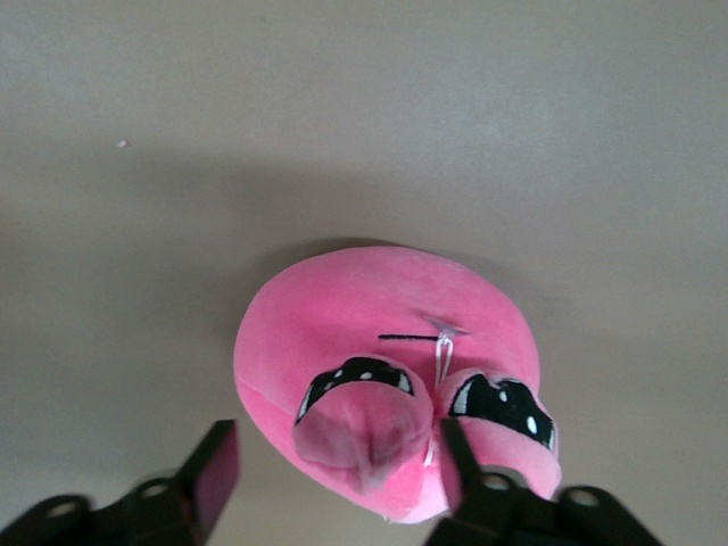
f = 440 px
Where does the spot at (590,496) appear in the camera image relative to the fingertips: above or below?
below
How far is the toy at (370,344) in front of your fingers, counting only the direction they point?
44 mm
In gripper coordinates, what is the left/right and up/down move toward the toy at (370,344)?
right 13 mm, then up 23 mm
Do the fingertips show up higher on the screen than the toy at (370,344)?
no
